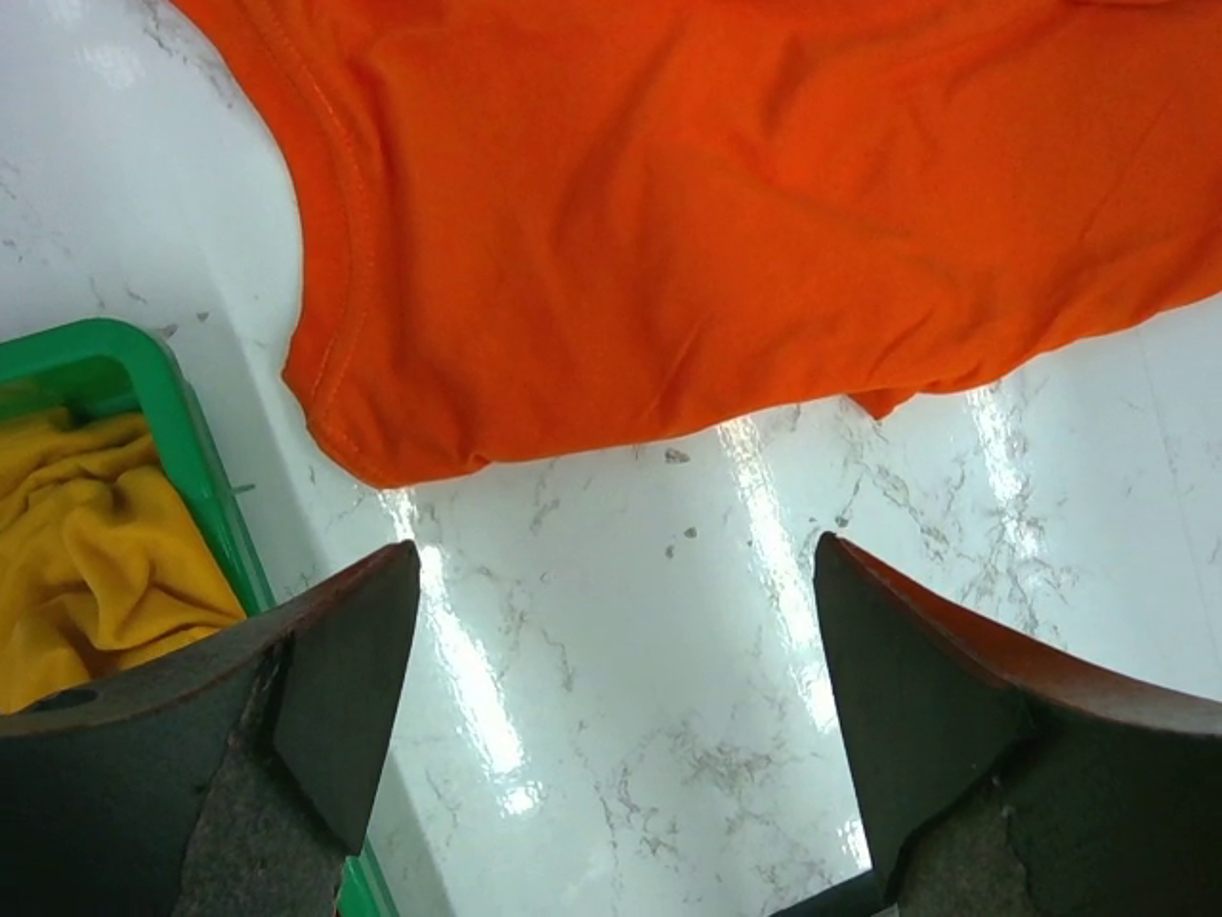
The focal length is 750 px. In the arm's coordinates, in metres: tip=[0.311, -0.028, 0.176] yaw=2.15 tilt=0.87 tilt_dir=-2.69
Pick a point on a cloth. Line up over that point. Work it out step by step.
Cloth: pixel (600, 220)
Going straight down, the gripper lands at: (558, 498)
Error right in the image ≈ 0.018 m
Error up in the image ≈ 0.114 m
Image right, in the arm's axes = (cos(yaw), sin(yaw)) = (cos(2.15), sin(2.15)) = (-0.547, 0.837)
Image up, in the arm's axes = (-sin(yaw), cos(yaw)) = (-0.837, -0.547)
Move = error right * image right + error up * image up = 0.018 * (-0.547, 0.837) + 0.114 * (-0.837, -0.547) = (-0.105, -0.047) m
New position = tip + move = (0.311, -0.028) + (-0.105, -0.047) = (0.206, -0.075) m
Length of the move = sqrt((-0.105)^2 + (-0.047)^2) = 0.115 m
Lined up already (within 0.02 m)? 0.115 >= 0.02, so no
